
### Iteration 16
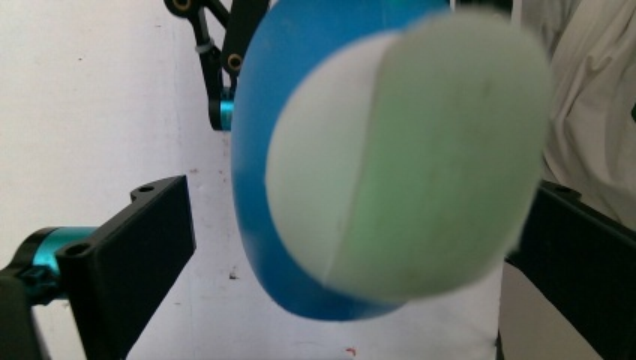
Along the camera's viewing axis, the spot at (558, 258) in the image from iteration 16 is 7.9 cm out.

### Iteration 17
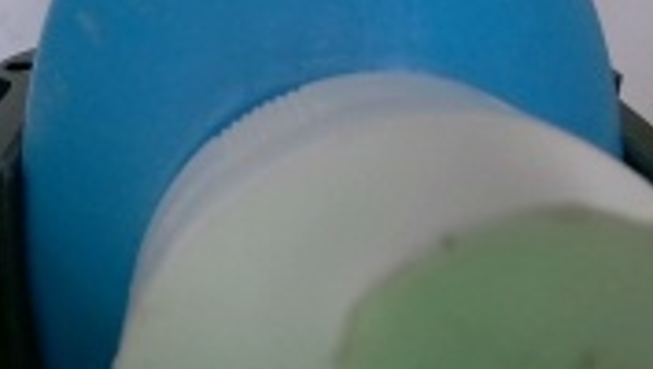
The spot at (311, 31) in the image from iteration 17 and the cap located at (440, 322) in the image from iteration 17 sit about 3.3 cm from each other.

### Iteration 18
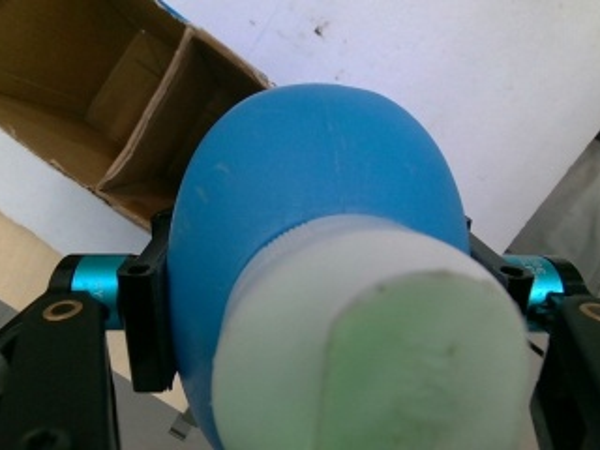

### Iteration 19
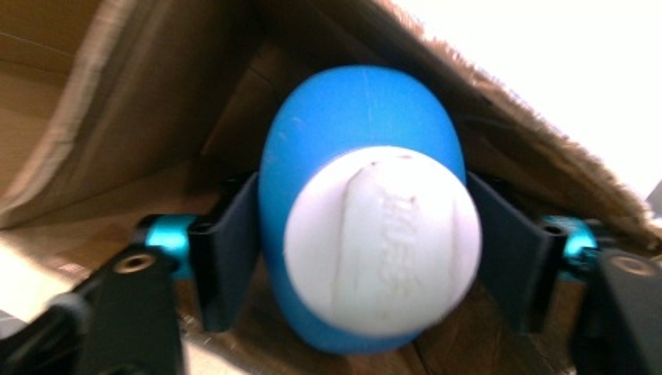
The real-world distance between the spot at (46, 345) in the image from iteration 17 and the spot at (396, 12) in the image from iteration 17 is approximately 5.1 cm.
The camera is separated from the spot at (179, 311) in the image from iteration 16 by 30.0 cm.
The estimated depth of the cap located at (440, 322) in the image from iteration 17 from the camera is 5.4 cm.
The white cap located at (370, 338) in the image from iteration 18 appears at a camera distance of 5.3 cm.
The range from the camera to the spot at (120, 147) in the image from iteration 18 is 34.6 cm.
